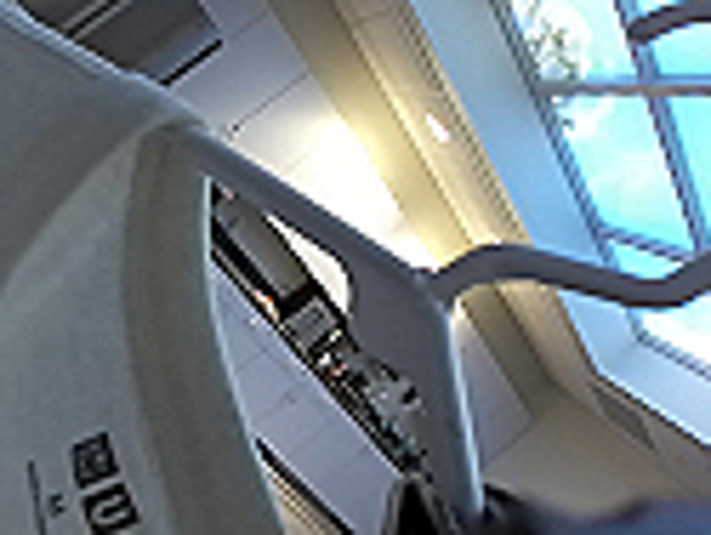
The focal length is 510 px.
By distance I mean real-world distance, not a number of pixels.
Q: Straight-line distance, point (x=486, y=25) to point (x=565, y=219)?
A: About 1.54 m.
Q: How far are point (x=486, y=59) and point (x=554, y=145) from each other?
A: About 0.83 m.
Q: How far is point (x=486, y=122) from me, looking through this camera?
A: About 3.64 m.
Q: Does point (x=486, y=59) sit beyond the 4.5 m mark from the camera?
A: No.
